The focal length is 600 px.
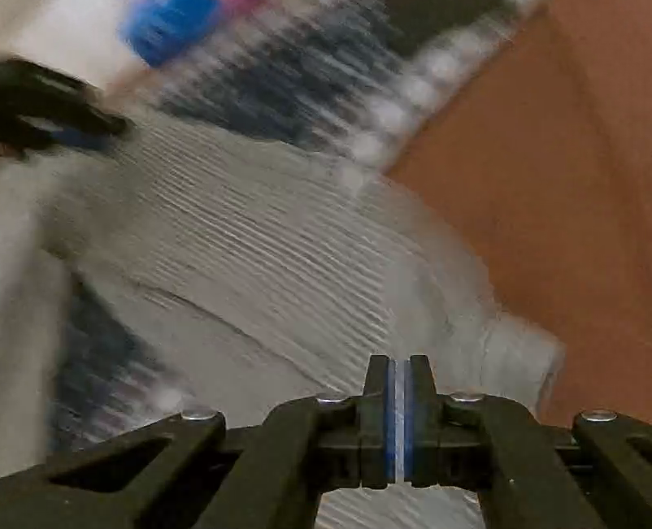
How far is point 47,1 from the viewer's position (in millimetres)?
539

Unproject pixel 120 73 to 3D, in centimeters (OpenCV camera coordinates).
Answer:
(-23.0, -20.4, 61.7)

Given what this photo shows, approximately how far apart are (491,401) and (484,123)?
0.663ft

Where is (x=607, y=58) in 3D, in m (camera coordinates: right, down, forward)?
(0.129, -0.095, 0.247)

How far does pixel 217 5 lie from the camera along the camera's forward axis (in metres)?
0.46

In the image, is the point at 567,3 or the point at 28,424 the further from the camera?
the point at 28,424

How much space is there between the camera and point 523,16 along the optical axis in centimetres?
28.8

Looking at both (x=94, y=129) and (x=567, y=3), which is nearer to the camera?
(x=567, y=3)

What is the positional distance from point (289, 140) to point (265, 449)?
0.946 feet

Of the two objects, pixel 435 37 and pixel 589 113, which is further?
pixel 435 37

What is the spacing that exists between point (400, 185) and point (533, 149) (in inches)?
2.56

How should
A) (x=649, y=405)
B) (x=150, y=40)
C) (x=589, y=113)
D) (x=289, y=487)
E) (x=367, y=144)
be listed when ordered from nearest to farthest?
(x=289, y=487), (x=649, y=405), (x=589, y=113), (x=367, y=144), (x=150, y=40)

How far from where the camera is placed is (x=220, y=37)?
483 mm

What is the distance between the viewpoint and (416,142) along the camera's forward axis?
0.29 m

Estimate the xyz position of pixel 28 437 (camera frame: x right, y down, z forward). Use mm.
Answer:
(-201, 117, 360)

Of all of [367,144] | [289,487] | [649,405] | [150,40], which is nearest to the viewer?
[289,487]

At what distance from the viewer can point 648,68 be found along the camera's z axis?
0.23 meters

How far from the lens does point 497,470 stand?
75 mm

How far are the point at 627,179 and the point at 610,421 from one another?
6.39 inches

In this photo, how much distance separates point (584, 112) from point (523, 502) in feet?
0.72

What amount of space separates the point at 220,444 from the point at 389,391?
3.5 centimetres

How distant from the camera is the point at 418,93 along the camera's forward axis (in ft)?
1.00

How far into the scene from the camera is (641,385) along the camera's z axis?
177 mm
